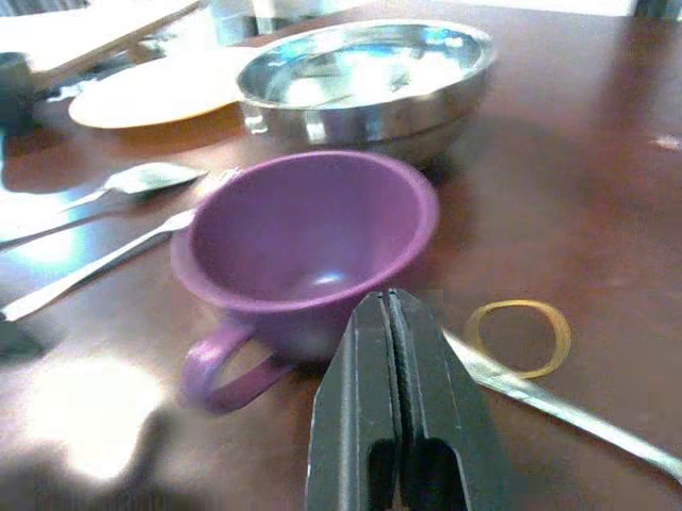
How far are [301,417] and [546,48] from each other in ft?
1.66

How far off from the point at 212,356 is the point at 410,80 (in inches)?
10.02

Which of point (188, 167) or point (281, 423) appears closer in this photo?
point (281, 423)

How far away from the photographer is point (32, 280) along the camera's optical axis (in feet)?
0.86

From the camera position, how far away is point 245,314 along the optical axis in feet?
0.44

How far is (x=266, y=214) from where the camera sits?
20.8 cm

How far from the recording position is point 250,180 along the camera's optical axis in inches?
7.89

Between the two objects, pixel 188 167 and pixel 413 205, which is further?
pixel 188 167

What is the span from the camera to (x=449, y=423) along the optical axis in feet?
0.22

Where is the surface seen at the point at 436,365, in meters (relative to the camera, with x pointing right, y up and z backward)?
(0.017, -0.020, -0.076)

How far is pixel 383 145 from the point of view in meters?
0.25

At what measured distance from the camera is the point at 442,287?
8.58 inches

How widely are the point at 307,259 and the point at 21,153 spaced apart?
377 mm

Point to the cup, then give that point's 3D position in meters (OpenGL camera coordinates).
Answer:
(304, 240), at (-0.019, 0.006, -0.219)

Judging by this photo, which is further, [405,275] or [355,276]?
[355,276]

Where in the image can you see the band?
(521, 335)

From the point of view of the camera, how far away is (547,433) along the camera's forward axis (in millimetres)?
155

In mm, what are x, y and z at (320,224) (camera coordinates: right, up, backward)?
(-11, 14, -218)

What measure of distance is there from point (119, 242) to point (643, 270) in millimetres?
308
